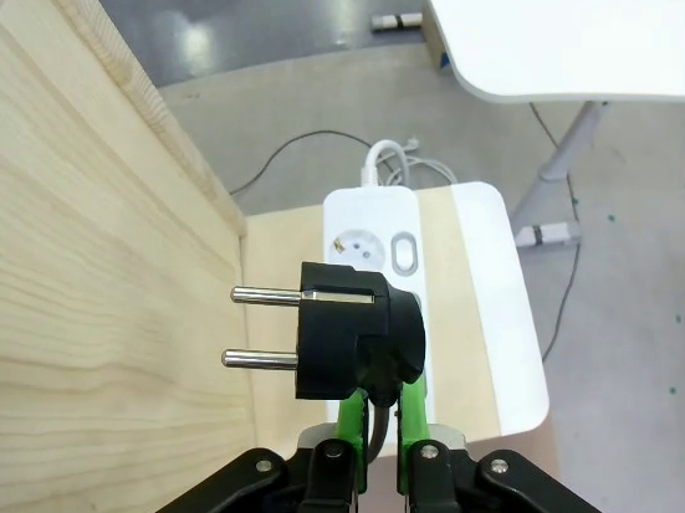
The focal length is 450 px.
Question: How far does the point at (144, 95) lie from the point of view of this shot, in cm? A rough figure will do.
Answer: Somewhere near 19 cm.

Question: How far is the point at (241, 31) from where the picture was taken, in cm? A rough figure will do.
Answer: Its depth is about 174 cm.

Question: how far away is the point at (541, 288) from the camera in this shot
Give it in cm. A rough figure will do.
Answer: Roughly 126 cm from the viewpoint.

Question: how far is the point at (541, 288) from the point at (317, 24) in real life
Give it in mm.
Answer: Somewhere around 1352 mm.

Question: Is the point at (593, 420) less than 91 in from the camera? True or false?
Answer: true

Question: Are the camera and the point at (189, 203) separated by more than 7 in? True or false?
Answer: true

